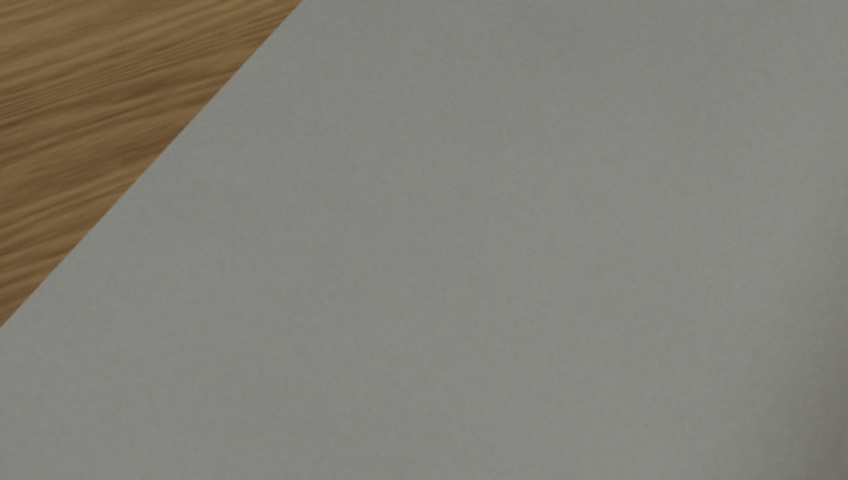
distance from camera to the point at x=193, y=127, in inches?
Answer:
6.8 inches
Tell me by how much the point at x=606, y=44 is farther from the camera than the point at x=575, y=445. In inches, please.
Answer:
1.0 inches
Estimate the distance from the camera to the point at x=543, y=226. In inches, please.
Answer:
6.9 inches
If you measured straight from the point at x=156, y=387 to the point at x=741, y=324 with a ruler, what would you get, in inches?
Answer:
2.3 inches
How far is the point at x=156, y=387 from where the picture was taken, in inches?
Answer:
6.2 inches
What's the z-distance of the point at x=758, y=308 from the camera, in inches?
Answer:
7.0 inches
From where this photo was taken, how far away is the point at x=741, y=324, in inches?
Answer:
6.9 inches
